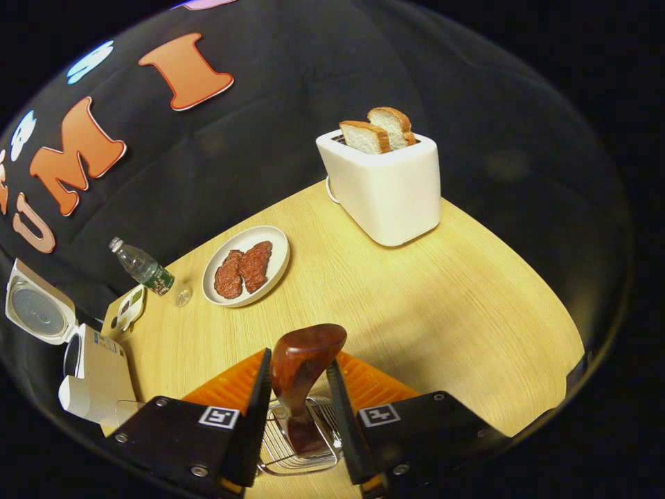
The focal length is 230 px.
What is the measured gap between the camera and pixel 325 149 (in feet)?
1.101

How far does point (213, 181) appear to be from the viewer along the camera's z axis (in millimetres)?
497

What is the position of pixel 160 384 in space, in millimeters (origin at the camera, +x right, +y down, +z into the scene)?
(-325, 311, 256)

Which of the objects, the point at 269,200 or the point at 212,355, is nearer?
the point at 212,355

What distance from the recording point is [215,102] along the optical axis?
1.173ft

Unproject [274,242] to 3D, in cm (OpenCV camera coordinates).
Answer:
(-11.9, -1.6, 44.5)

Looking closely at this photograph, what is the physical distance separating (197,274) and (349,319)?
41.6 centimetres

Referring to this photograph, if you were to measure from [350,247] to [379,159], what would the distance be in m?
0.187

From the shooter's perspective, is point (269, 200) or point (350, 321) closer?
point (350, 321)

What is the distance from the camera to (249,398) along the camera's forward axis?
0.249ft

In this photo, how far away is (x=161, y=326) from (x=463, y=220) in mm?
688

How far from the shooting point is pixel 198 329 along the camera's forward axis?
347mm

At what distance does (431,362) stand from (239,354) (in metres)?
0.276

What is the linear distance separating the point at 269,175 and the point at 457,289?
527 mm

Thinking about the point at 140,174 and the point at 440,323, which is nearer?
the point at 440,323

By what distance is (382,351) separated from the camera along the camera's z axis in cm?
23.8

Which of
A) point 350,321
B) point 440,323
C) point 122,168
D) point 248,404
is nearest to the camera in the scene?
point 248,404

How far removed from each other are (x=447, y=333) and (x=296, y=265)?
281 millimetres

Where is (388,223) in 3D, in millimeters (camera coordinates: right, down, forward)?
(80, -41, 302)

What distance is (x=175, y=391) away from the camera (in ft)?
0.796

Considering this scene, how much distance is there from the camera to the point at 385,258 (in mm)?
342

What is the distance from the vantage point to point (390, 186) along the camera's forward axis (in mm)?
256

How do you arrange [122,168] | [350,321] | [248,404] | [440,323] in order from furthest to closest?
[122,168]
[350,321]
[440,323]
[248,404]
